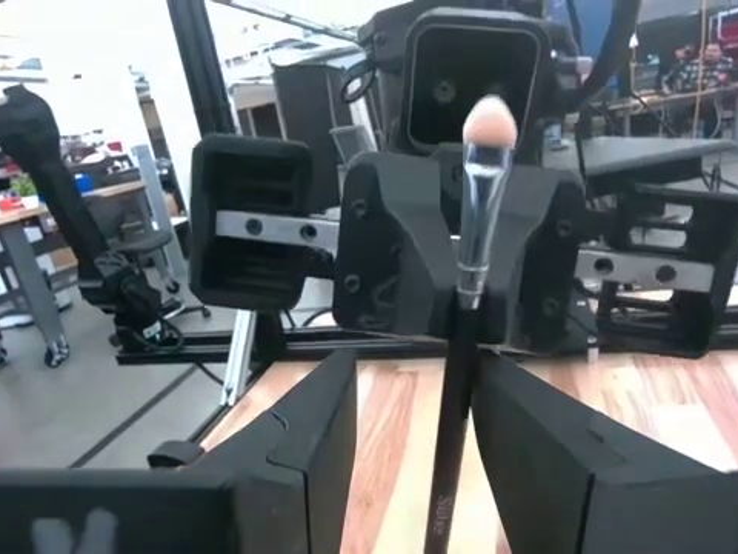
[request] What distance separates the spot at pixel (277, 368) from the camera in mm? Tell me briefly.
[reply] About 671 mm from the camera.
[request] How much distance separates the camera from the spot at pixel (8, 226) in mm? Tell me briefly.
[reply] Depth: 3341 mm.
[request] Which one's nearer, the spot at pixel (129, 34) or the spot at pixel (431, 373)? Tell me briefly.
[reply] the spot at pixel (431, 373)
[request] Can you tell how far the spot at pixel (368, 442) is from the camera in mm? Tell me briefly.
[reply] Approximately 486 mm.
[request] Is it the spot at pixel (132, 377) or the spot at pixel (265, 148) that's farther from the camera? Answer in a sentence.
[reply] The spot at pixel (132, 377) is more distant.
